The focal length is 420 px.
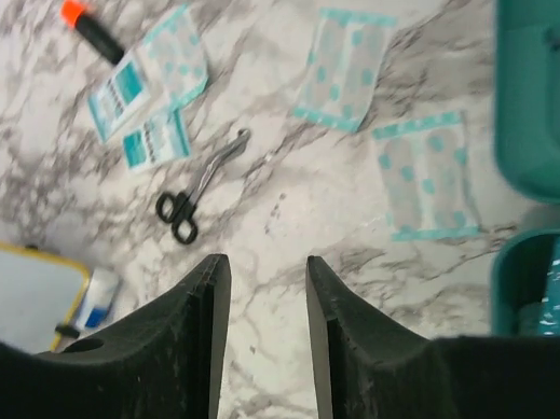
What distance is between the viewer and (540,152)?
0.180 m

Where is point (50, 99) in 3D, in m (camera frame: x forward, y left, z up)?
(0.549, 0.300, 0.144)

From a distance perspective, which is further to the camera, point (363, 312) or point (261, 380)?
point (261, 380)

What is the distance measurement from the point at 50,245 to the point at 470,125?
0.551m

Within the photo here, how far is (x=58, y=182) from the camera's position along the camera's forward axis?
558mm

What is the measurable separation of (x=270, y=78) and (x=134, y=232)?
9.64 inches

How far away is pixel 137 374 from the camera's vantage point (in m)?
0.065

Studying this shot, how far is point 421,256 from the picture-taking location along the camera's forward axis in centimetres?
31.7

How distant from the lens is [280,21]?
35.7 centimetres

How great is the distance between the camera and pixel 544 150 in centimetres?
18.0

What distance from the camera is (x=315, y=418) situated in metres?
0.384

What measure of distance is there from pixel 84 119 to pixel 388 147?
381 millimetres

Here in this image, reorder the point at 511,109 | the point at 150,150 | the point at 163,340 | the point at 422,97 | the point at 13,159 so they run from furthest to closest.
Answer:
the point at 13,159, the point at 150,150, the point at 422,97, the point at 511,109, the point at 163,340

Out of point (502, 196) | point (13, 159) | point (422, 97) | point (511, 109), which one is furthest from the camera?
point (13, 159)

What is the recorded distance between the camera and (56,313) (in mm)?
529

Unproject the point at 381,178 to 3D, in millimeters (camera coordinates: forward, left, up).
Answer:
(326, -78, 24)

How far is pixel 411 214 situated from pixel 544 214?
0.086 m

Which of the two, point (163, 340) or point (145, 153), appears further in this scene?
point (145, 153)

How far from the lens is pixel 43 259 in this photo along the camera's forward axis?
47.3 centimetres

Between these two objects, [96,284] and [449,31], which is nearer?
[449,31]

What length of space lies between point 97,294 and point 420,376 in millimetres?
515

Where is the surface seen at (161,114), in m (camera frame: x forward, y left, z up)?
(0.440, 0.124, 0.099)

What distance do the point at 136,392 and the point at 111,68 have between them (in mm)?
483
